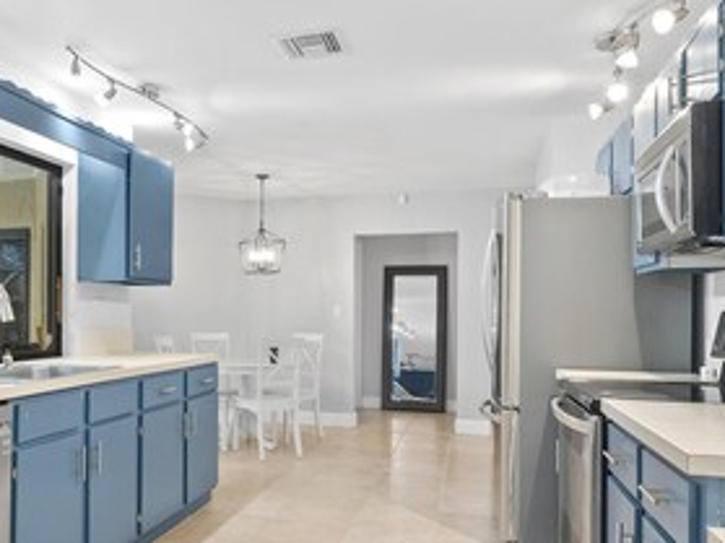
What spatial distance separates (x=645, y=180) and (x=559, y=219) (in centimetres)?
72

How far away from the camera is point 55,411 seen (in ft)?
8.76

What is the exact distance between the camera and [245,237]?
8353 mm

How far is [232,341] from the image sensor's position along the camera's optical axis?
8155 millimetres

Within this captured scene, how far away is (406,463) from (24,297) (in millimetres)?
3292

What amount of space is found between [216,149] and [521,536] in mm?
3786

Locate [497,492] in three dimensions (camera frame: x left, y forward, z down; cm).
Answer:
(-74, 419, 126)

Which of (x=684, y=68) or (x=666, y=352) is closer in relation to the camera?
(x=684, y=68)

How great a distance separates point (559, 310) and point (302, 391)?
402cm

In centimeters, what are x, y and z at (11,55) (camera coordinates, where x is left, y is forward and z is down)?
(179, 357, -109)

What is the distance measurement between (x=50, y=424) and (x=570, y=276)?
2519 mm

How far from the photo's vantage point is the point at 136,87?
166 inches

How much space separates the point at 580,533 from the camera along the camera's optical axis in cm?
264

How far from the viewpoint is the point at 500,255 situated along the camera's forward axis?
4084 mm

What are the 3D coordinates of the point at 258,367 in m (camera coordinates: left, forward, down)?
(0.91, 6.07, 0.82)

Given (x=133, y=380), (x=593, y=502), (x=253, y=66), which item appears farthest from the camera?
(x=253, y=66)

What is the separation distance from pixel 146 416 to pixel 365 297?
19.1 ft

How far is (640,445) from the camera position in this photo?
1.94 metres

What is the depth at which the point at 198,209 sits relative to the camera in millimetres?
8192

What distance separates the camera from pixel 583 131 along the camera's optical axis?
5.19 meters

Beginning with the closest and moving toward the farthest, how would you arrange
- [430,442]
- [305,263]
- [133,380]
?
[133,380] → [430,442] → [305,263]

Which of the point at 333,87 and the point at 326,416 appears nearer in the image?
the point at 333,87

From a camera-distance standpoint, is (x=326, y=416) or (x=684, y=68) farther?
(x=326, y=416)
